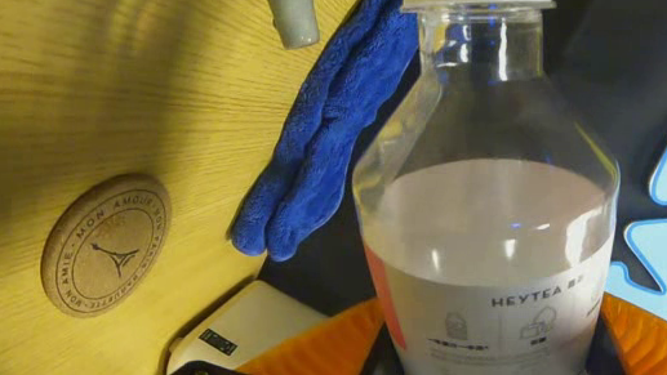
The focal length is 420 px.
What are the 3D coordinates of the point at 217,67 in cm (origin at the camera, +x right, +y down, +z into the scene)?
(-6.3, -6.4, 20.0)

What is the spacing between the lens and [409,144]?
85 mm

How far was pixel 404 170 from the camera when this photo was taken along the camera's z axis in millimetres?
84

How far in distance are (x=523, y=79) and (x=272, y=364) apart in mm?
106

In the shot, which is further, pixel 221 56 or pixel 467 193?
pixel 221 56

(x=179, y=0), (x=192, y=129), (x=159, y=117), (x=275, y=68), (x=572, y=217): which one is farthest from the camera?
(x=275, y=68)

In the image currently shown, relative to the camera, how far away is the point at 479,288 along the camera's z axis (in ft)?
0.251

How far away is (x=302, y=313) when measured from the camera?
44.3 centimetres

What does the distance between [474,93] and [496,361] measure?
73 millimetres

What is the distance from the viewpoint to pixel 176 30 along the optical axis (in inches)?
6.06

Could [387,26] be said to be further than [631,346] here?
Yes

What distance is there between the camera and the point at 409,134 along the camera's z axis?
8.5 centimetres

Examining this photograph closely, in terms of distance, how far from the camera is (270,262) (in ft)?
1.803

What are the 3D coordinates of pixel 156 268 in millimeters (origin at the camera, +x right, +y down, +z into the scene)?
(-123, 65, 256)

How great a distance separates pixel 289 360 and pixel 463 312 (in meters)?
0.056

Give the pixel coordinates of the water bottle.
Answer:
(488, 244)

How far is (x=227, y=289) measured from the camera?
424mm

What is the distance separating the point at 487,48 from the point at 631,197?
0.467 m
